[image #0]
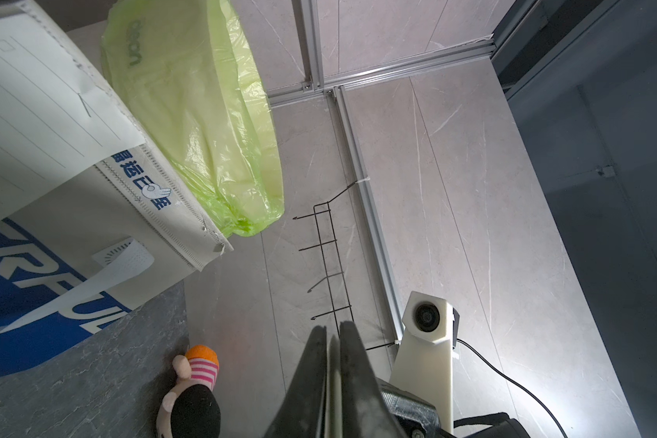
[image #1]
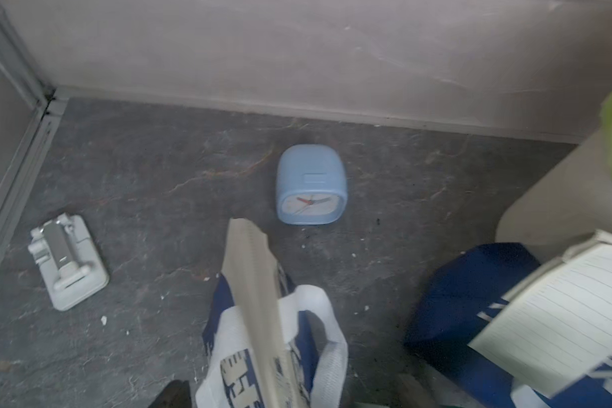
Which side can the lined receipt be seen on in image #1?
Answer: Right
